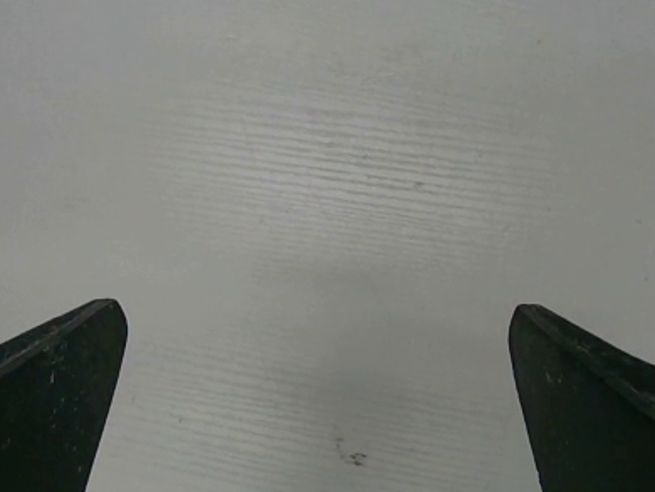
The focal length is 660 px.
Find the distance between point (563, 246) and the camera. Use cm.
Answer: 29.8 cm
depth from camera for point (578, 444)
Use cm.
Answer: 10.7 cm
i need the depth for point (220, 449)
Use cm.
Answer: 30.9 cm
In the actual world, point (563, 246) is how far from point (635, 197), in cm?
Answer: 4.0 cm
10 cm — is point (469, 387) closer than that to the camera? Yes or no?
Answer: No
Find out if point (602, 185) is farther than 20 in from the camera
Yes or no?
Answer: No
